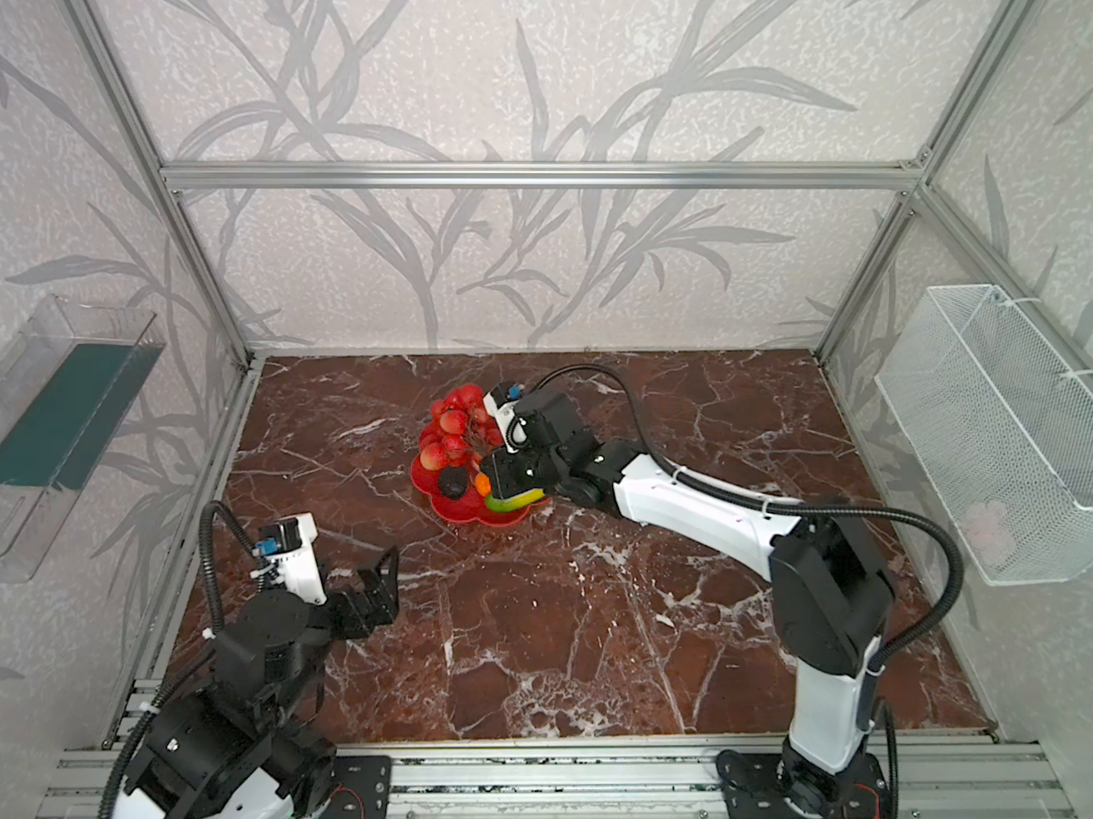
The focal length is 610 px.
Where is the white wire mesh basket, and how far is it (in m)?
(1005, 470), 0.813 m
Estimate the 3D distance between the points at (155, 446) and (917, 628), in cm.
103.9
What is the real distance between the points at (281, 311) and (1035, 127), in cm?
121.3
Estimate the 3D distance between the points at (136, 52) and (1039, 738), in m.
1.499
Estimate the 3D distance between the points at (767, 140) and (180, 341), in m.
1.024
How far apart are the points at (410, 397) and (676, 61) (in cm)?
70.5
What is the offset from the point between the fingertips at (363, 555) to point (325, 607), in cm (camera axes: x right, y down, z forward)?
-1.3, 2.7, -10.4
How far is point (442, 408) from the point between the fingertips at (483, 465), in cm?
11.6
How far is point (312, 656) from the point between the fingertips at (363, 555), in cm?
15.3
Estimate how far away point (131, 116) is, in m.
0.870
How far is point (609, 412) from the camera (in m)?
1.152
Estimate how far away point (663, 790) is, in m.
0.769
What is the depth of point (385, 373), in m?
1.209
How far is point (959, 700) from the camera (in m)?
0.827
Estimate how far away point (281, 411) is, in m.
1.146
